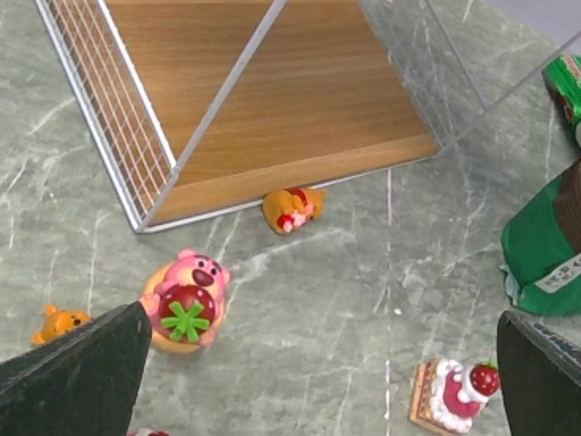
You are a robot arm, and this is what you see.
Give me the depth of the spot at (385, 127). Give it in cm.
I'd say 55.3 centimeters.
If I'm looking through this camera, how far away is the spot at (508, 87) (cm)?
70.1 centimeters, roughly.
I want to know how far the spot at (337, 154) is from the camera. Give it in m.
Maybe 0.512 meters.
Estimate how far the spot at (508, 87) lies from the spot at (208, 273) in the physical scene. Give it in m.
Best guess: 0.475 meters.
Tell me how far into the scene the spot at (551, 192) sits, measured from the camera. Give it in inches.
Approximately 20.8 inches.
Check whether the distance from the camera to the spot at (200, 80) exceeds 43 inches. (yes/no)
No
